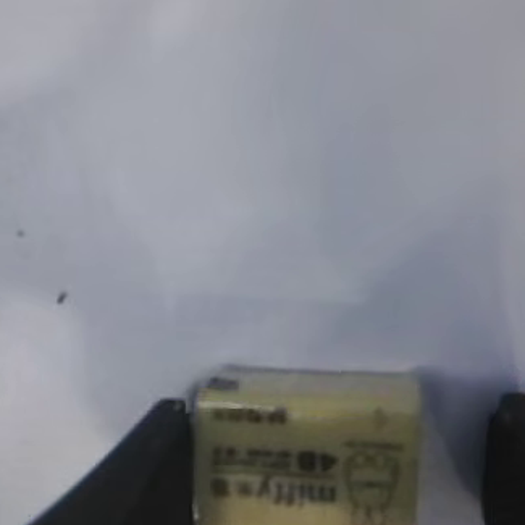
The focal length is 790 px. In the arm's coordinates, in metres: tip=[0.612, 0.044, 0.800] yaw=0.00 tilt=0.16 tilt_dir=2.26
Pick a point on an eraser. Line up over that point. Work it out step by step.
Eraser: pixel (304, 475)
Spot straight below the gripper: (336, 420)
Gap right in the image ≈ -0.003 m
Gap up in the image ≈ -0.004 m
Image right, in the arm's axes = (cos(yaw), sin(yaw)) = (cos(0.00), sin(0.00)) = (1.000, 0.000)
Image up, in the arm's axes = (-sin(yaw), cos(yaw)) = (0.000, 1.000)
Move = gap right * image right + gap up * image up = -0.003 * (1.000, 0.000) + (-0.004) * (0.000, 1.000) = (-0.003, -0.004) m
New position = tip + move = (0.612, 0.044) + (-0.003, -0.004) = (0.609, 0.040) m
Distance to move = sqrt((-0.003)^2 + (-0.004)^2) = 0.005 m
Lined up already (within 0.02 m)? 0.005 < 0.02, so yes
